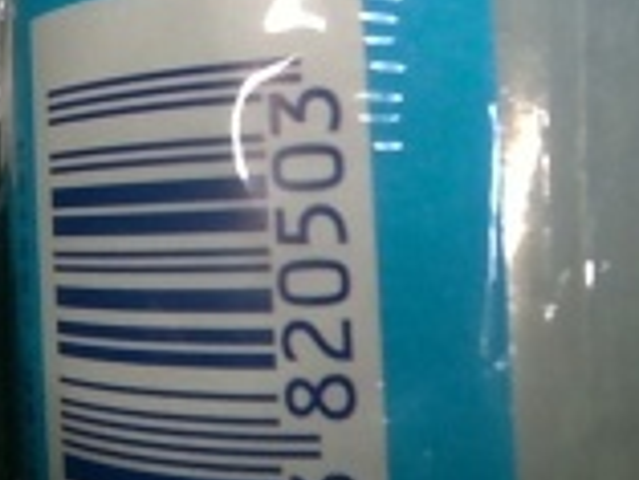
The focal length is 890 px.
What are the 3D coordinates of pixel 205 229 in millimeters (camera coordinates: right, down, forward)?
(-8, -1, 65)

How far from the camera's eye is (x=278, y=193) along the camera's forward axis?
64 mm

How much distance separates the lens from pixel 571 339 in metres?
0.07

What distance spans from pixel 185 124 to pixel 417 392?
2.6 centimetres

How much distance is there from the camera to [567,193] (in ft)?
0.22

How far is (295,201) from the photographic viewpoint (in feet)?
0.21

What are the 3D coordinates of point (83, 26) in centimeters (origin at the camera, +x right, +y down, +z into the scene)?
(-1.9, -1.7, 6.8)

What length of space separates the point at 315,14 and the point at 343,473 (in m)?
0.03

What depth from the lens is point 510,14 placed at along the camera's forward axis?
65 mm

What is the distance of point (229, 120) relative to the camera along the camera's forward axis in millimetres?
64

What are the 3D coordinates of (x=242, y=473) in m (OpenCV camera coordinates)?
(-0.006, 0.017, 0.066)

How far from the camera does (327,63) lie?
0.06 metres

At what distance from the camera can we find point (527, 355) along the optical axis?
6.7 cm

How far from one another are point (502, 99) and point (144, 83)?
0.03 metres

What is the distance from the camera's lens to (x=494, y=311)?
0.215 ft

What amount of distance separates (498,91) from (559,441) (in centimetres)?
2.7
